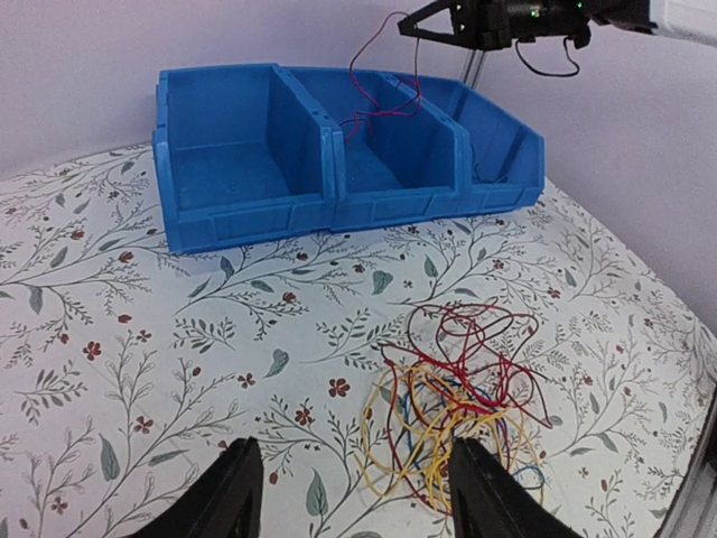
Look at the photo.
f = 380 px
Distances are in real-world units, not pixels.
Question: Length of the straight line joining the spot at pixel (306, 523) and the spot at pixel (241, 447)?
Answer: 16.2 cm.

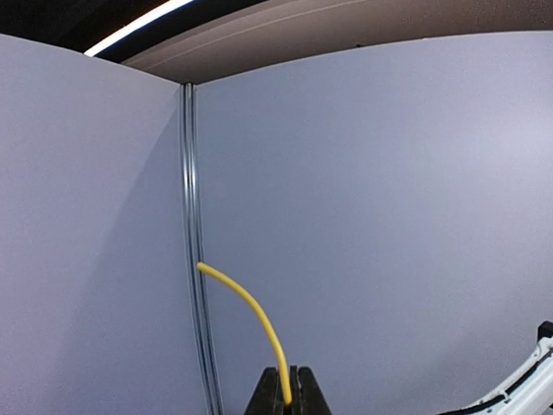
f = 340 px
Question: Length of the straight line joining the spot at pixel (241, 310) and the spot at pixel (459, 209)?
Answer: 54.4 cm.

